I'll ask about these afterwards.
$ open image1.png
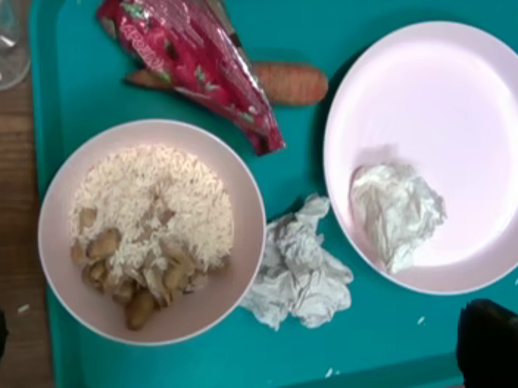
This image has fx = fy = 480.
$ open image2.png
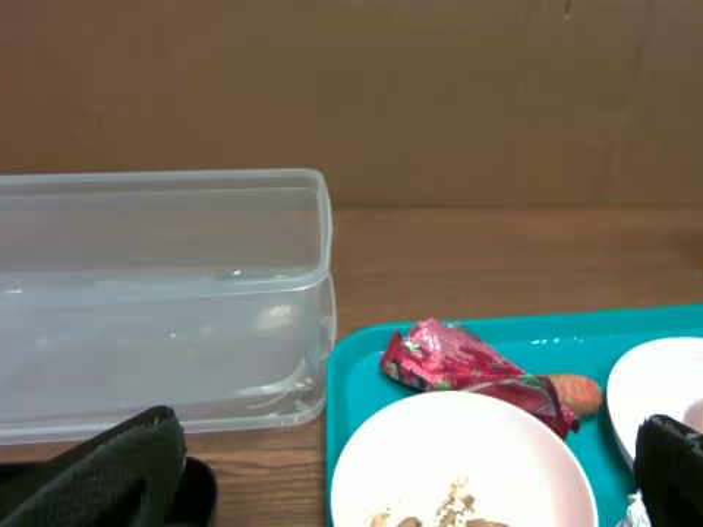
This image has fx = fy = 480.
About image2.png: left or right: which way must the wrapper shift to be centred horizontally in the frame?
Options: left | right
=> left
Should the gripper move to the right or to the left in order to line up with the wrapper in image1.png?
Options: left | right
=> left
